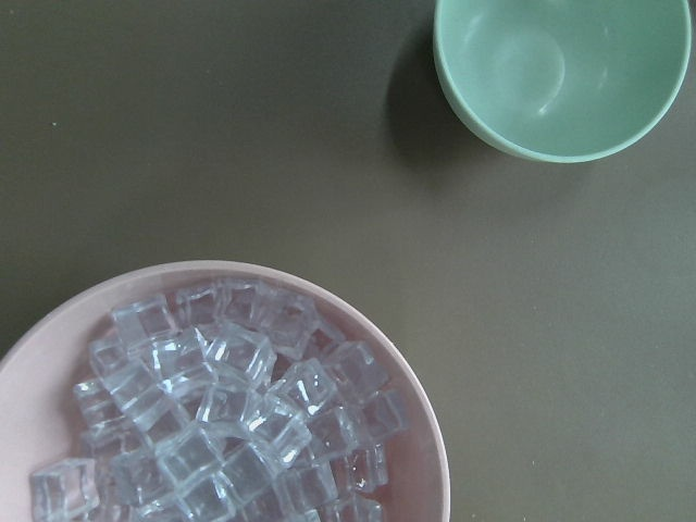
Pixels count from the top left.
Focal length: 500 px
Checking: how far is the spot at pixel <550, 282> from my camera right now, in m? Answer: 0.315 m.
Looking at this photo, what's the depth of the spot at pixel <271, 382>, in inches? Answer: Roughly 9.5 in.
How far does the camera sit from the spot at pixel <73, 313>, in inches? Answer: The spot at pixel <73, 313> sits about 8.1 in away.
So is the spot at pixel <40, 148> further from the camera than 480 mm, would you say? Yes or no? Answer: No.
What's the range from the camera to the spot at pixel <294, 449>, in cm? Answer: The camera is 24.6 cm from the spot at pixel <294, 449>.
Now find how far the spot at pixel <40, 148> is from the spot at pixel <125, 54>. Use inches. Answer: Straight line: 2.9 in.
